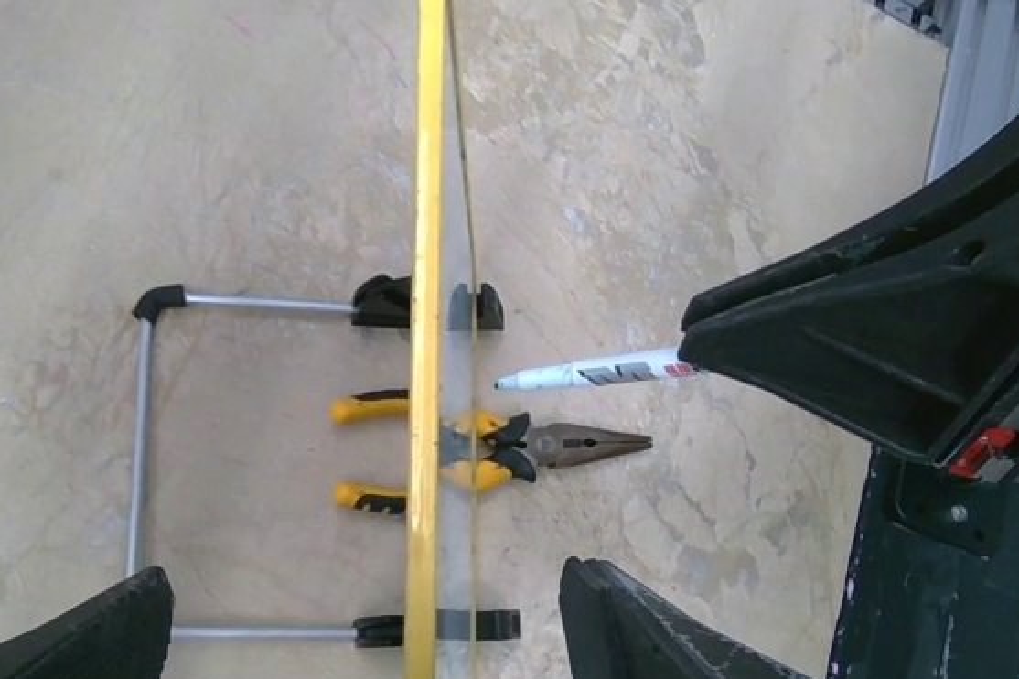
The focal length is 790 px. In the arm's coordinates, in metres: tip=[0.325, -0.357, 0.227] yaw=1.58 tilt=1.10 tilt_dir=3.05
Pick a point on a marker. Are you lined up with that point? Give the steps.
Marker: at (650, 365)
Where the gripper would land if lowered vertically: (309, 616)
Gap right in the picture ≈ 0.102 m
Gap up in the picture ≈ 0.078 m
Picture right, in the arm's axes = (cos(yaw), sin(yaw)) = (cos(1.58), sin(1.58)) = (-0.009, 1.000)
Picture up, in the arm's axes = (-sin(yaw), cos(yaw)) = (-1.000, -0.009)
Move = gap right × picture right + gap up × picture up = 0.102 × (-0.009, 1.000) + 0.078 × (-1.000, -0.009) = (-0.079, 0.101) m
Target = tip + move = (0.325, -0.357) + (-0.079, 0.101) = (0.246, -0.256) m
Length of the move = √((-0.079)² + 0.101²) = 0.128 m
Lined up (within 0.02 m)? 0.128 ≥ 0.02, so no
